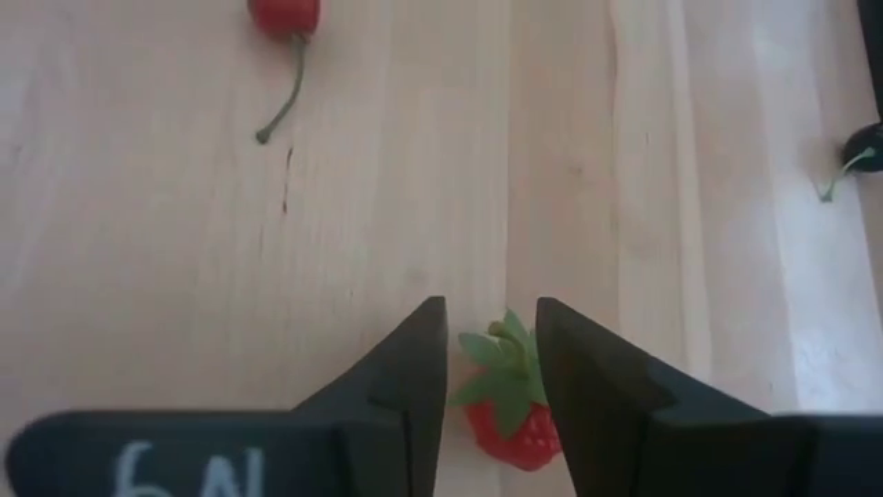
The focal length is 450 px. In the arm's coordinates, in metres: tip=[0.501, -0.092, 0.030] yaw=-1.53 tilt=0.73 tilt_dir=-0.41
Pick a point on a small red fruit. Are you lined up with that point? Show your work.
Small red fruit: at (509, 416)
Where the gripper would land if it went straight down: (433, 335)
Error right in the picture ≈ 0.016 m
Error up in the picture ≈ -0.023 m
Picture right, in the arm's axes = (cos(yaw), sin(yaw)) = (cos(-1.53), sin(-1.53)) = (0.041, -0.999)
Picture up, in the arm's axes = (-sin(yaw), cos(yaw)) = (0.999, 0.041)
Move = error right × picture right + error up × picture up = 0.016 × (0.041, -0.999) + (-0.023) × (0.999, 0.041) = (-0.022, -0.017) m
Target = tip + move = (0.501, -0.092) + (-0.022, -0.017) = (0.479, -0.109) m
Distance to move = √((-0.022)² + (-0.017)²) = 0.028 m
Lined up (within 0.02 m)? 0.028 ≥ 0.02, so no
